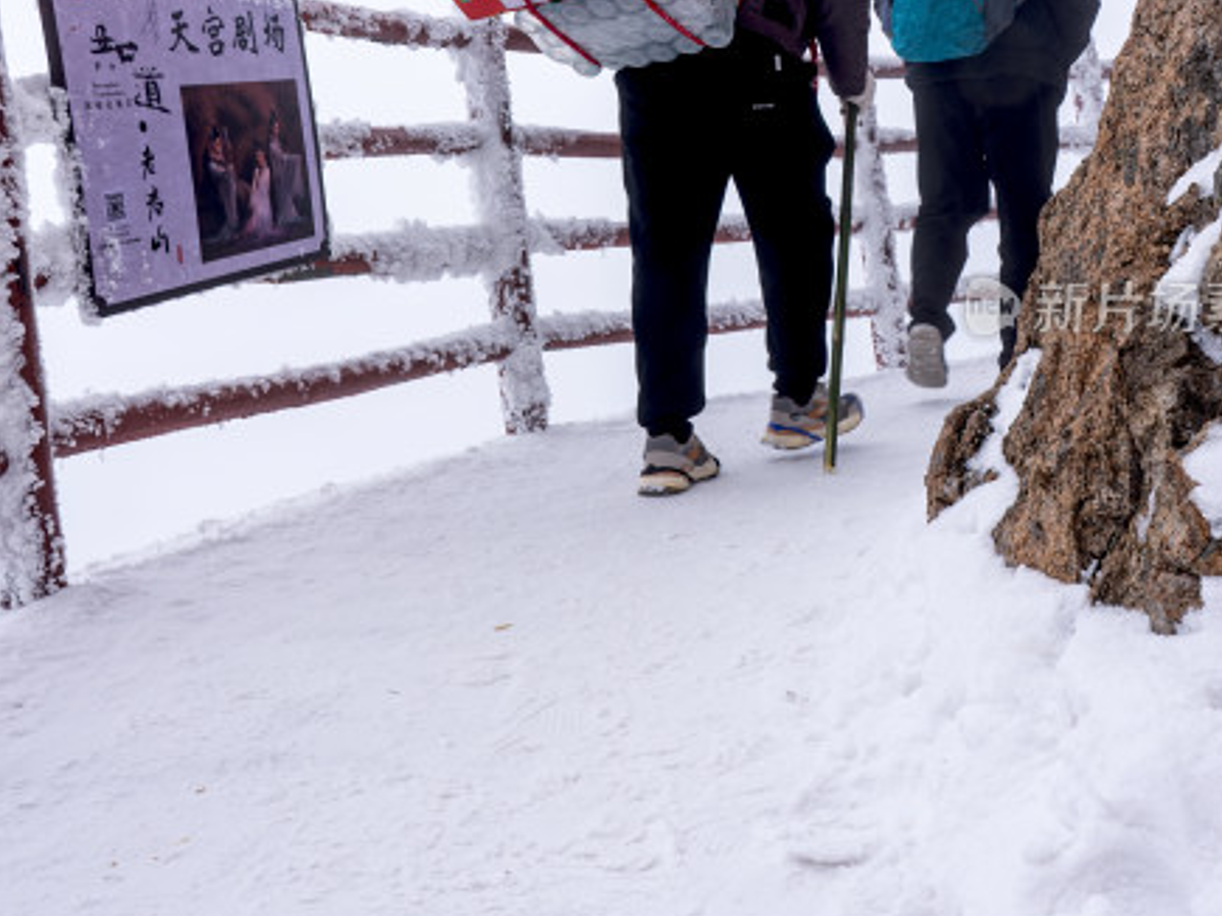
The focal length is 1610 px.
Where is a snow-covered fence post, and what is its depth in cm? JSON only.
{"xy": [507, 231], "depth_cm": 438.0}
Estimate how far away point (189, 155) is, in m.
3.214
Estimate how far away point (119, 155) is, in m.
3.070
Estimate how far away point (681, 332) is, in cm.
360.2
